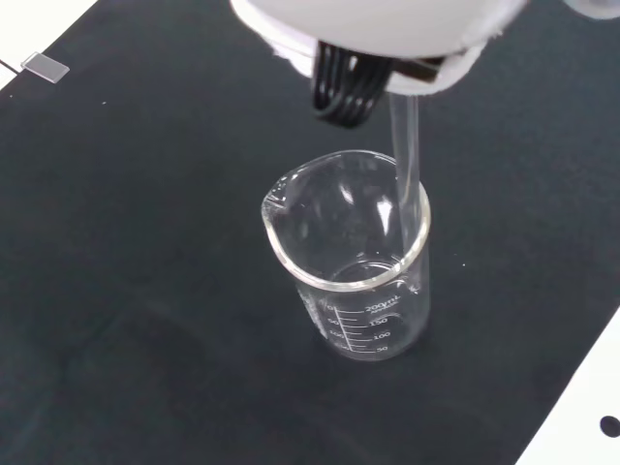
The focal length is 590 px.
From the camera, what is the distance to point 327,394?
308 millimetres

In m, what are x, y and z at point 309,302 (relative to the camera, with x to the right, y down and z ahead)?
(-0.002, 0.032, 0.273)

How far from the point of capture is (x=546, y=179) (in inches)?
13.85

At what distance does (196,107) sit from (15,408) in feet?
0.761

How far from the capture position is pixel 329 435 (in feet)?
0.976

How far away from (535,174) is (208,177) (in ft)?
0.681

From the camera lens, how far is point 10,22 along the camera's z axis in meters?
0.535

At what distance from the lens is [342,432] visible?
0.975 feet

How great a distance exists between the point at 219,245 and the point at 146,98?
15.3 cm

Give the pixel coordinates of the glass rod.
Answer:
[405,155]

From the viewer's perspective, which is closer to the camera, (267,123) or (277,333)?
(277,333)

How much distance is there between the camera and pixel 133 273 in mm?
370

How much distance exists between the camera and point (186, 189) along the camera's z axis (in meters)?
0.398

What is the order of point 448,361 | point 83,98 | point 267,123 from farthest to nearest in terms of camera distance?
point 83,98
point 267,123
point 448,361

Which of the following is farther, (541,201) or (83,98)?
(83,98)

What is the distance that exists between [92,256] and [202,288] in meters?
0.082

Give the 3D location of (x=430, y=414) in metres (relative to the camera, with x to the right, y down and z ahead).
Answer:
(0.058, 0.090, 0.294)

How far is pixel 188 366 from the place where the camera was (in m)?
0.331
